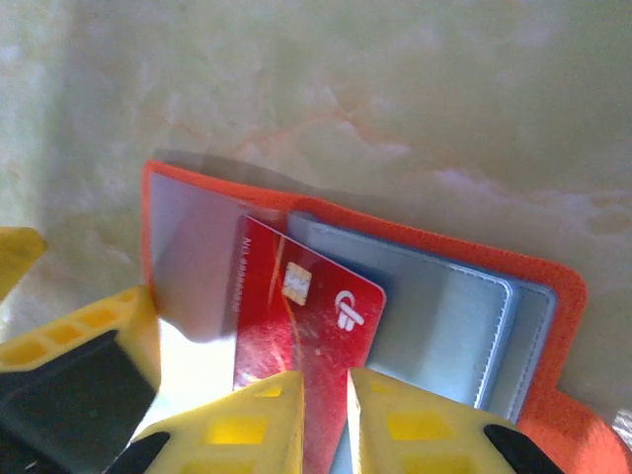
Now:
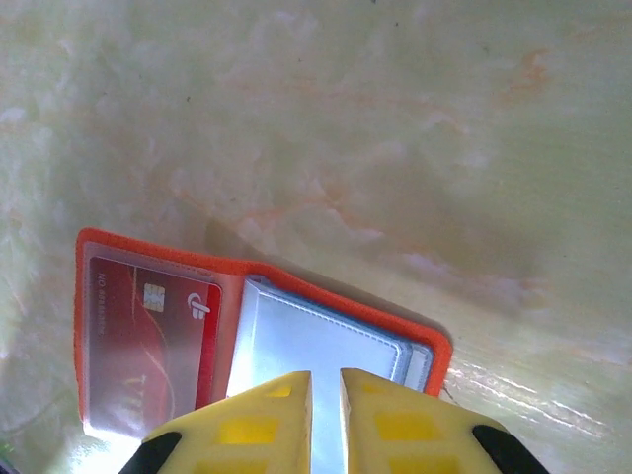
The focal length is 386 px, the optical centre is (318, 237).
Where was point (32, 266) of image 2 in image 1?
[29, 221]
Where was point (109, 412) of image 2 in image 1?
hidden
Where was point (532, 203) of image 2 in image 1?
[614, 86]
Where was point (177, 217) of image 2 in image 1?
[171, 151]
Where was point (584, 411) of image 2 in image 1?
out of view
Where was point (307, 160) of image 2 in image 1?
[317, 64]
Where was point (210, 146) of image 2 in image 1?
[207, 62]
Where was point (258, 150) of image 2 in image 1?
[260, 59]
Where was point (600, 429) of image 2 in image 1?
out of view
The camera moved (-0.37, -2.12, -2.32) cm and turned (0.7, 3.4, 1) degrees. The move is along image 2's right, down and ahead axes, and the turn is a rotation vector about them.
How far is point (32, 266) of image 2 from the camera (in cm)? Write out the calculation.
Match in image 1: (29, 221)
Lens distortion: small
With the camera's turn undone = (29, 221) rotated by (-0.7, -3.4, -1) degrees = (-9, 231)
Parallax in x = -9 − 32 = -41 px
Pixels from centre = -9 − 318 = -327 px
Depth = (focal length × move right − pixels from centre × move ahead) ÷ parallax = (386 × (-0.37) − (-327) × (-2.32)) ÷ (-41) = (-142.82 − 758.64) ÷ (-41) = -901.46 ÷ (-41) = 22.0 cm
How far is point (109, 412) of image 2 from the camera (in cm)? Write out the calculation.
Match in image 1: hidden, so can't triangulate
Estimated depth ≈ 16.8 cm
